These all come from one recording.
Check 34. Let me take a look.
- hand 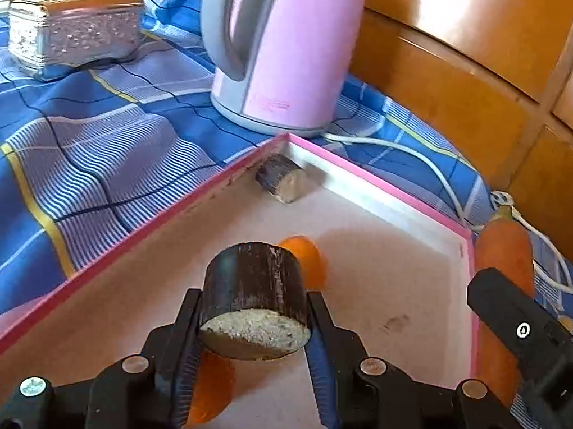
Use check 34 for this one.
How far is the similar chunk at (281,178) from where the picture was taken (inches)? 10
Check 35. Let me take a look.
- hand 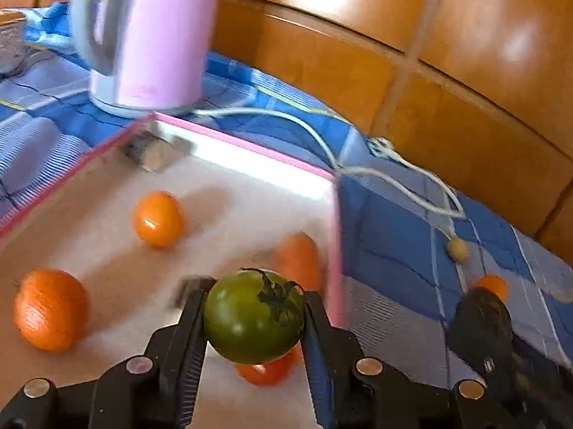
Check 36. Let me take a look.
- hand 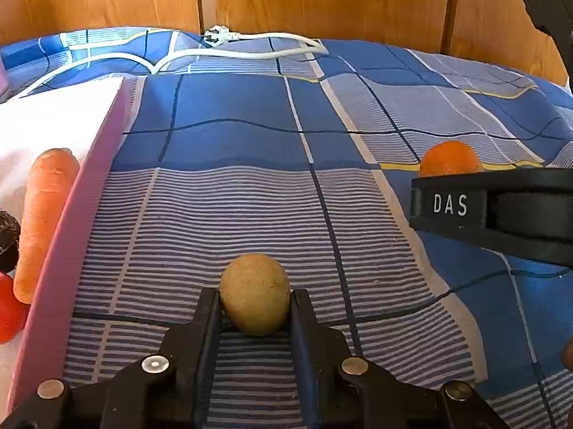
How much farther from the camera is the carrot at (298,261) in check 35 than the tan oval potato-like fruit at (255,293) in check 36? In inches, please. 4
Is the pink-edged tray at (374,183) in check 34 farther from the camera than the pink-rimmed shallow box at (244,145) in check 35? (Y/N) N
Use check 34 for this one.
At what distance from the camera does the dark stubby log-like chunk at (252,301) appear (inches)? 4
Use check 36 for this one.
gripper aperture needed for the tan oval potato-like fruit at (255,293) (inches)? 1
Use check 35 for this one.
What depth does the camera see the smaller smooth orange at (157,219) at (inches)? 8
